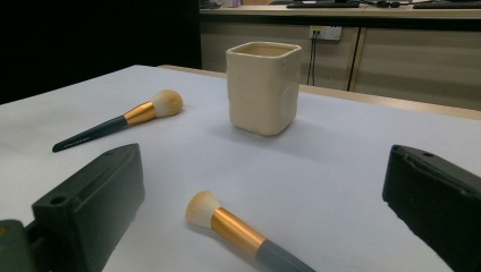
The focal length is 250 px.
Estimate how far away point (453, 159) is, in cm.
28.1
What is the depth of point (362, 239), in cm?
19.7
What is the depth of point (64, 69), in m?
1.164
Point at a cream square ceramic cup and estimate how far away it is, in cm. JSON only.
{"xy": [262, 87], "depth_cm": 29.7}
